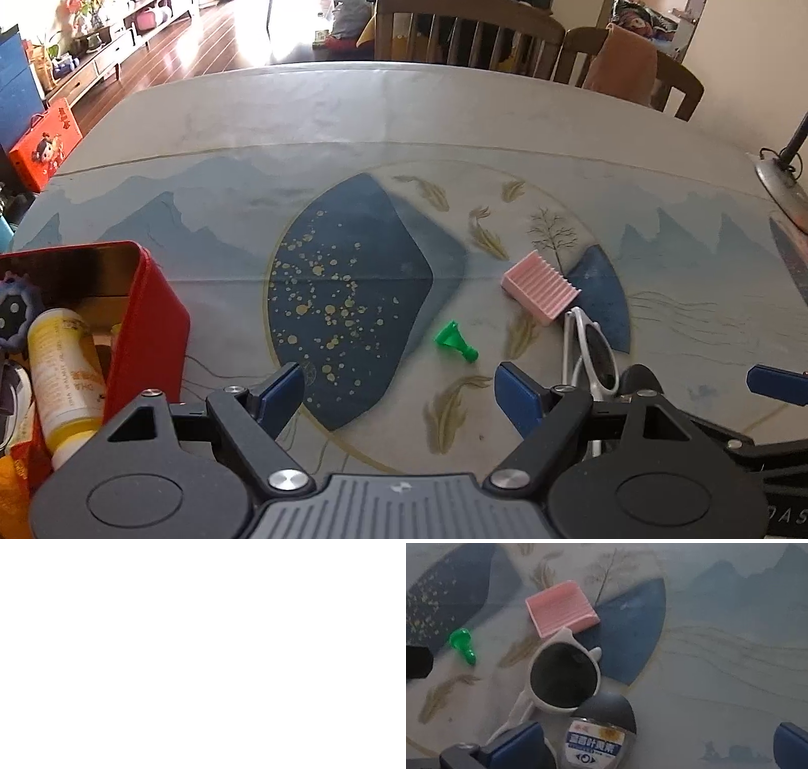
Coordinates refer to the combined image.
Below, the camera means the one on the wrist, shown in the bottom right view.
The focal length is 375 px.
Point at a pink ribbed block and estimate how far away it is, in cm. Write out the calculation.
Pixel: (561, 609)
Edges: (533, 623), (587, 599)
Apparent size = √((587 - 533)² + (623 - 599)²) = 59 px
True size ≈ 4.2 cm
Distance = focal length · true size / apparent size = 375 · 4.2 / 59 = 26.7 cm
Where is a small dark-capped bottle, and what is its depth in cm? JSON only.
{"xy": [599, 743], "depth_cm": 18.0}
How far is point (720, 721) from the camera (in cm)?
20.2
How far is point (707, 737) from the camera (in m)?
0.20
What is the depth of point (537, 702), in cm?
19.5
